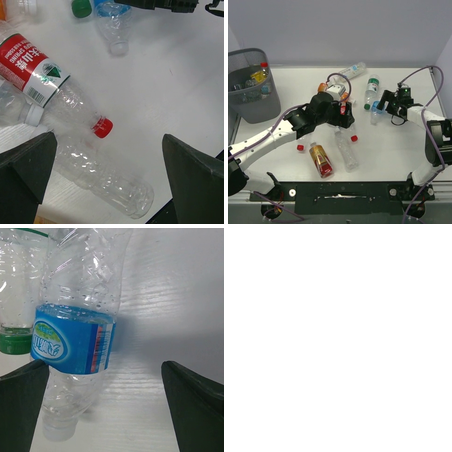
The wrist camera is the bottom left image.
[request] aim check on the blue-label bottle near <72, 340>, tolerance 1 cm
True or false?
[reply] false
